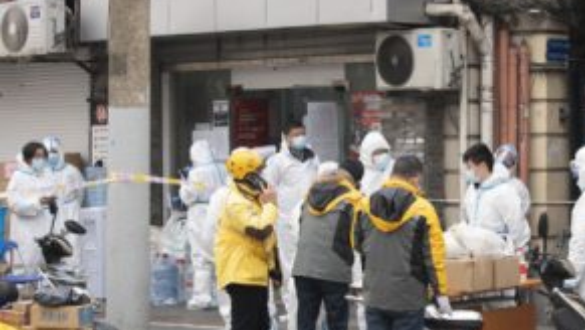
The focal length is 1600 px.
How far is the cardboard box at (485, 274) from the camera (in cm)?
1224.2
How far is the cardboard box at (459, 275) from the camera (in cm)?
1200.0
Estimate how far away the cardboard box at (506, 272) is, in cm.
1248.4
